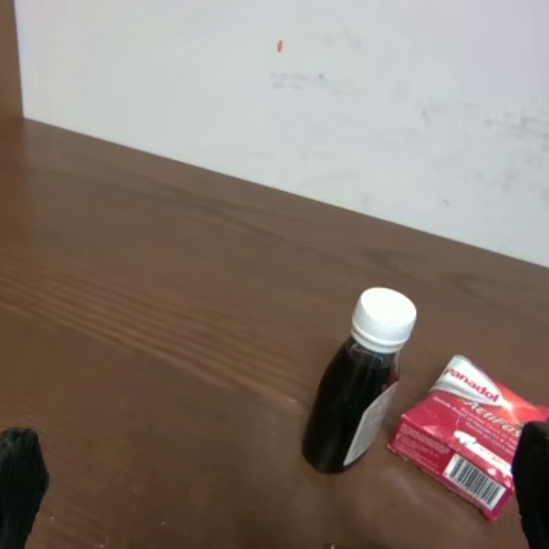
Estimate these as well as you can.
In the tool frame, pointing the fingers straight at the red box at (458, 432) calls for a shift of 11.3 centimeters right and 13.7 centimeters down.
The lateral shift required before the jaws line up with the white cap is 5.7 centimeters right.
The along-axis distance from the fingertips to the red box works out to 14.8 centimeters.
